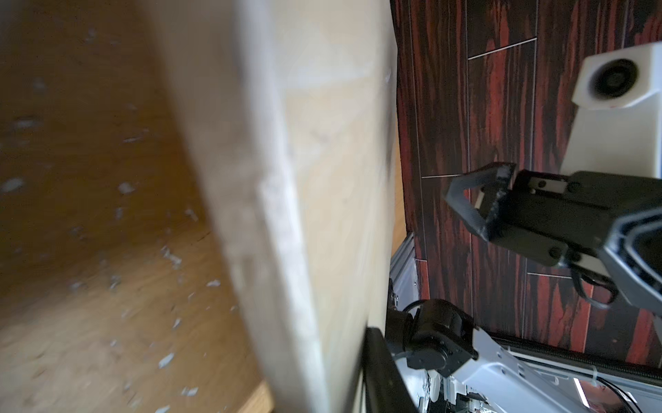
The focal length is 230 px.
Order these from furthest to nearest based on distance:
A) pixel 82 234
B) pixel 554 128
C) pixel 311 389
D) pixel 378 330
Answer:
1. pixel 554 128
2. pixel 82 234
3. pixel 378 330
4. pixel 311 389

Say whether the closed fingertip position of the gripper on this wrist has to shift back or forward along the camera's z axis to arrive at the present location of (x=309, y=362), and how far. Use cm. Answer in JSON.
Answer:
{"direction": "back", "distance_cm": 4.7}

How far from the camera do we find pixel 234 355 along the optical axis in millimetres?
191

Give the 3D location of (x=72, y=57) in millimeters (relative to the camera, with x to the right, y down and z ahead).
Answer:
(-131, -70, 114)

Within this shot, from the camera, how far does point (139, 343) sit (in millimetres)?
137

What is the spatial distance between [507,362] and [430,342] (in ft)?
0.325

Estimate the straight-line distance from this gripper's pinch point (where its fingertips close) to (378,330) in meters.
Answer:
0.018

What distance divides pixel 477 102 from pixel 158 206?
0.575m

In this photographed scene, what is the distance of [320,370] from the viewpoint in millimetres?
50

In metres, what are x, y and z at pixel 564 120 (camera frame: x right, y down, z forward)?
(0.418, -0.154, 0.428)

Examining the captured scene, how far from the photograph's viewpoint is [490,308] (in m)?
0.603

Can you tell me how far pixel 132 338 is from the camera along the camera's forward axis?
13.5 cm

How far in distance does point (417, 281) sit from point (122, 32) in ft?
2.299

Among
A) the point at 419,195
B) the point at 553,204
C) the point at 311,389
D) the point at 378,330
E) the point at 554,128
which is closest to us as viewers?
the point at 311,389

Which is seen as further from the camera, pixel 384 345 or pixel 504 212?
pixel 504 212

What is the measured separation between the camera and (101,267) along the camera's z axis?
123mm

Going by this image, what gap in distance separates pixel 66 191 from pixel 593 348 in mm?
859

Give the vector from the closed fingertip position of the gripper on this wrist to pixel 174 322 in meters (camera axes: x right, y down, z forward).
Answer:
(-0.109, 0.020, 0.058)

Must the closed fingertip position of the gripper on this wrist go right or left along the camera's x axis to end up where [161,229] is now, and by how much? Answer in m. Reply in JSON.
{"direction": "left", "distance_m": 0.112}

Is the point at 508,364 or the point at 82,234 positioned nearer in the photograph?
the point at 82,234

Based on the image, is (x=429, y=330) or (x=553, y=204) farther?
(x=429, y=330)

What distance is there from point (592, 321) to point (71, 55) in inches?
32.87

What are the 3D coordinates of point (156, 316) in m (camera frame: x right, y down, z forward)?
(-0.114, 0.063, 0.145)

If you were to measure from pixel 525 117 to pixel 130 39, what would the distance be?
592 mm

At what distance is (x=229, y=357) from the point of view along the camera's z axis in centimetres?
18.7

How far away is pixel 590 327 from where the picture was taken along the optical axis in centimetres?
50.3

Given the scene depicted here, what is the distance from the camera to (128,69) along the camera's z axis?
132 mm
